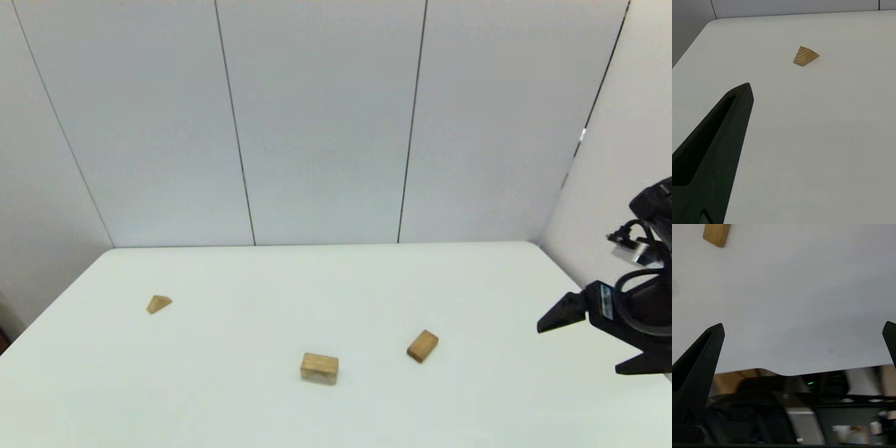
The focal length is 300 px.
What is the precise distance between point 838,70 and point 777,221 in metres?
0.28

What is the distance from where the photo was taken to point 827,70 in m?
0.51

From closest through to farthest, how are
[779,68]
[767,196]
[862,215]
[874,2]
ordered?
[862,215] < [767,196] < [779,68] < [874,2]

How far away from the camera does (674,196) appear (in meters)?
0.07

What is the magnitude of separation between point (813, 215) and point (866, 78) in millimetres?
253

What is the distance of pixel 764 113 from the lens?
0.45 m

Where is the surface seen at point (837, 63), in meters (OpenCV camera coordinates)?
(0.097, -0.087, 0.524)

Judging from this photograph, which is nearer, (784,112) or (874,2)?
(784,112)

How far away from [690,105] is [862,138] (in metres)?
0.27

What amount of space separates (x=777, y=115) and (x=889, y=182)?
0.19m

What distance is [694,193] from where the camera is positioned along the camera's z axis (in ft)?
0.24

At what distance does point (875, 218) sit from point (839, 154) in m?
0.10

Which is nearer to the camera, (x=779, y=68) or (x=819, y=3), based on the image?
(x=779, y=68)

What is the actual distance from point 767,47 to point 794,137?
0.864 feet

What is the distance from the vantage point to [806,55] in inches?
21.60

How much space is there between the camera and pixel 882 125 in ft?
1.28

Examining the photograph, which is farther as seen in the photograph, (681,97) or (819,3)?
(819,3)

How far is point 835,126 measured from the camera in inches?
15.96

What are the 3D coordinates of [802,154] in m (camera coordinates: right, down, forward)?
(0.025, 0.054, 0.378)

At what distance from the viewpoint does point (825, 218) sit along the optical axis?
12.08 inches

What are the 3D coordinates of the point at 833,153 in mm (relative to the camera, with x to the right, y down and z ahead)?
(62, 51, 370)

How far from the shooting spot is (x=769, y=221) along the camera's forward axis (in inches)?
12.52

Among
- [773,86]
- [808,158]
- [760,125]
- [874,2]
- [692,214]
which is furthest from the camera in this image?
[874,2]
